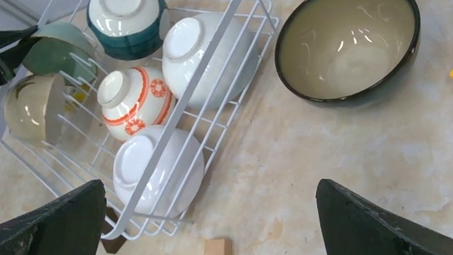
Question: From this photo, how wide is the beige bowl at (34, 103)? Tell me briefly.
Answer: Maybe 0.079 metres.

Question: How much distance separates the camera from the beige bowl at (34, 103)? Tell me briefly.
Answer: Somewhere near 0.486 metres.

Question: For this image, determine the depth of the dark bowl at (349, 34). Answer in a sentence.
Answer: I'd say 0.352 metres.

